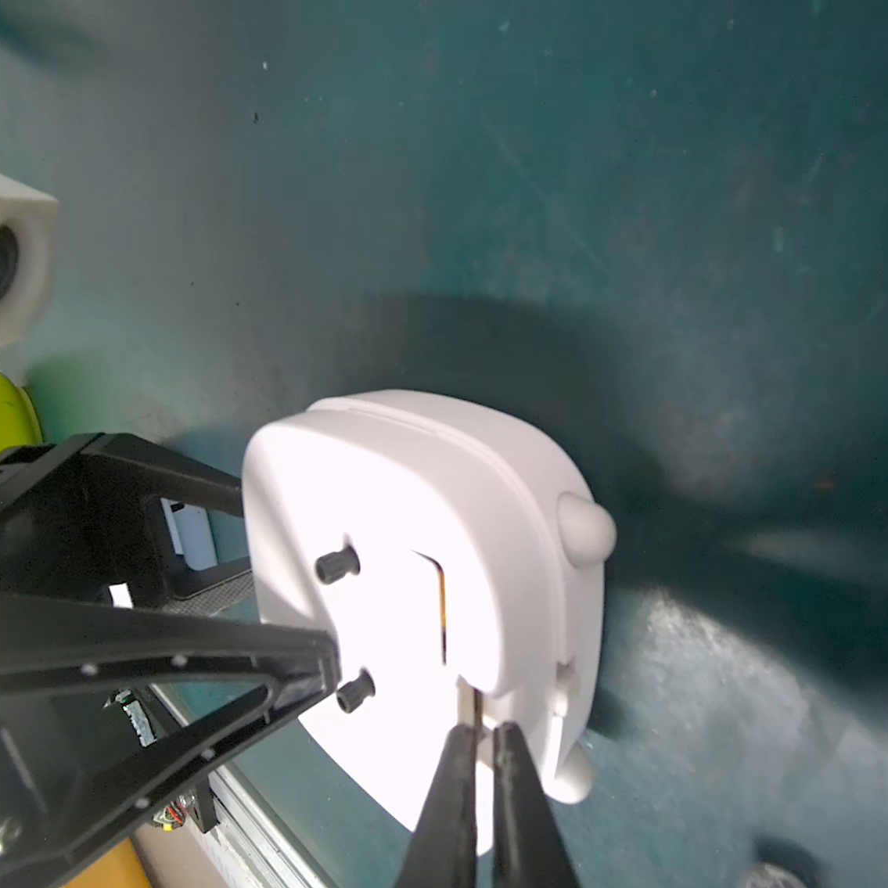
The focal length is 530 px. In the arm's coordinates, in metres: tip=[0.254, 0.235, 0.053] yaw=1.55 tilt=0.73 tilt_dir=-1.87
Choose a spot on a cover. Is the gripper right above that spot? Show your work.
Cover: at (397, 627)
Where the gripper would land: (515, 717)
Error right in the picture: about -0.027 m
Error up in the picture: about 0.010 m
Picture right, in the arm's axes = (cos(yaw), sin(yaw)) = (cos(1.55), sin(1.55)) = (0.021, 1.000)
Picture up, in the arm's axes = (-sin(yaw), cos(yaw)) = (-1.000, 0.021)
Move = error right * picture right + error up * picture up = -0.027 * (0.021, 1.000) + 0.010 * (-1.000, 0.021) = (-0.011, -0.027) m
Target = tip + move = (0.254, 0.235) + (-0.011, -0.027) = (0.243, 0.208) m
Distance to move = sqrt((-0.011)^2 + (-0.027)^2) = 0.029 m
Lined up (within 0.02 m)? 0.029 >= 0.02, so no
